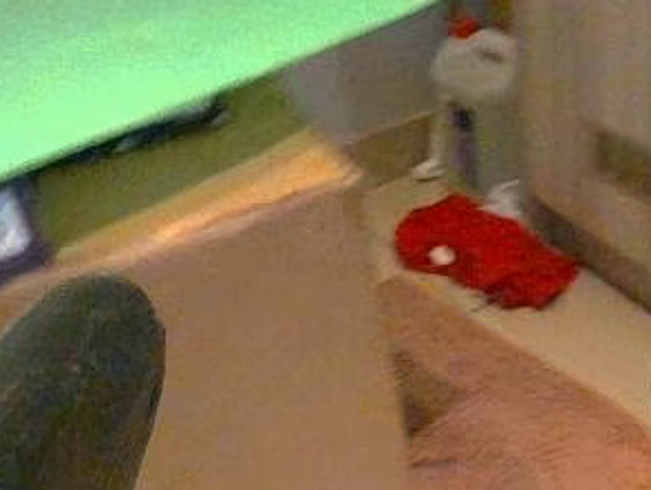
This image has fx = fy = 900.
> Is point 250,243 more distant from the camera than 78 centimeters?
nope
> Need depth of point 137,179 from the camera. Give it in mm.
About 479 millimeters from the camera.
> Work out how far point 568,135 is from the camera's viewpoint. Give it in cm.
Point 568,135 sits about 103.5 centimeters away.
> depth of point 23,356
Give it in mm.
Roughly 78 millimeters from the viewpoint.
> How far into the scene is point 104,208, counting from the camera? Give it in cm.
Point 104,208 sits about 45.6 centimeters away.
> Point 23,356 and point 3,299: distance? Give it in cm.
About 36.1 centimeters apart.
